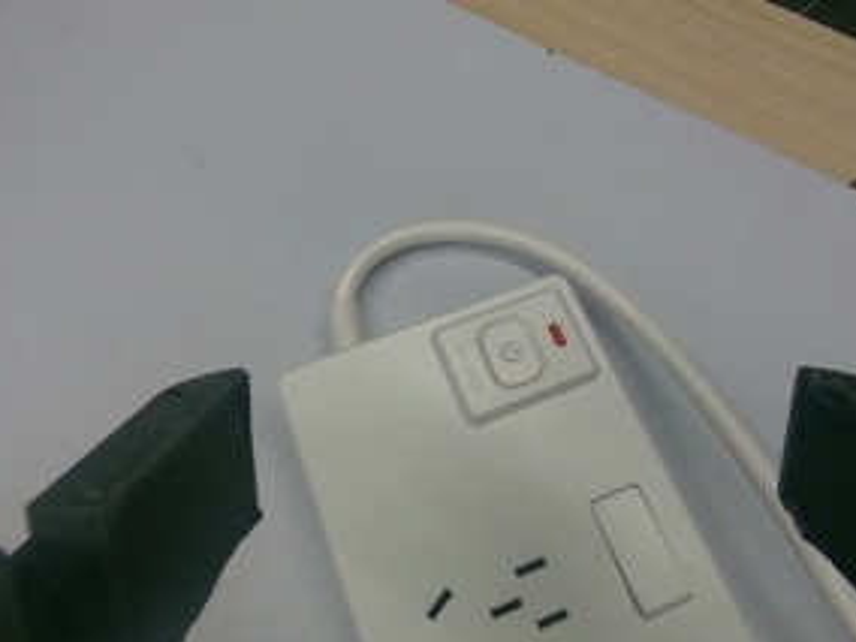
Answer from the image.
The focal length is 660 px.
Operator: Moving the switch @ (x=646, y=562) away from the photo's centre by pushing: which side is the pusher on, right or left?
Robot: left
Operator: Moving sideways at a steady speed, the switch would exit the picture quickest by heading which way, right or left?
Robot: right
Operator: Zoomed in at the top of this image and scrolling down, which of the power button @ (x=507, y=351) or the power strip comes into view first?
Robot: the power button
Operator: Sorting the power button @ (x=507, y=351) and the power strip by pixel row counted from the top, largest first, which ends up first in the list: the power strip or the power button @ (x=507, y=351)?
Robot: the power strip
